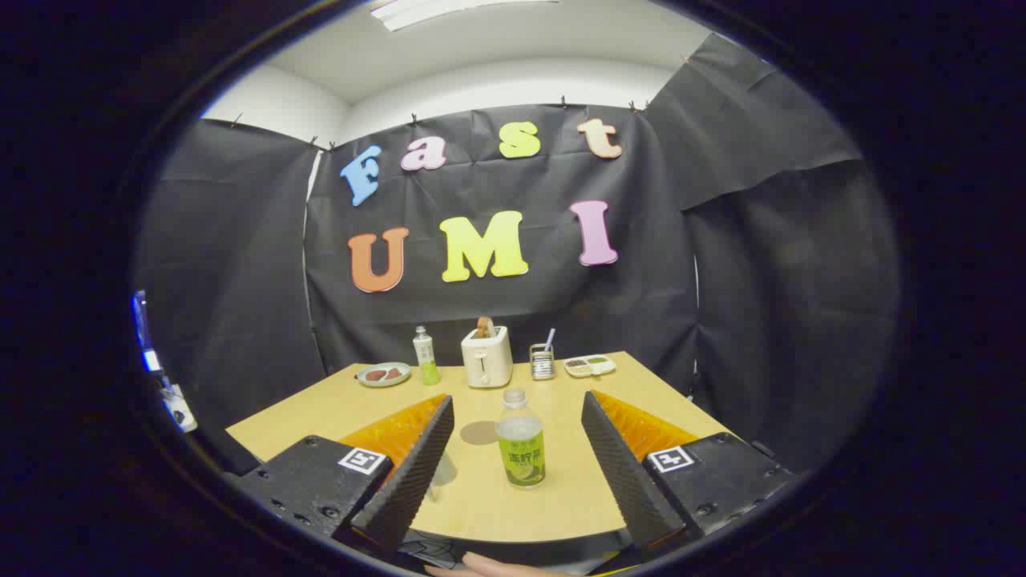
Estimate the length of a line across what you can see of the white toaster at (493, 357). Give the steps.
Real size ≈ 13.0 cm
Edges: (464, 361), (510, 355)
Apparent size = √((510 − 464)² + (361 − 355)²) = 46 px
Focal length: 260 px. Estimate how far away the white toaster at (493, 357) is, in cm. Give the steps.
Distance from the camera = focal length × real size ÷ apparent size = 260 × 13.0 ÷ 46 = 73.5 cm
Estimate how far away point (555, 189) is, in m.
0.985
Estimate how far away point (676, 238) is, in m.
0.936
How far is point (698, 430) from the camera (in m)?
0.317
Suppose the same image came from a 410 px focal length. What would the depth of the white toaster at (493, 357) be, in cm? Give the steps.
Distance from the camera = focal length × real size ÷ apparent size = 410 × 13.0 ÷ 46 = 115.9 cm
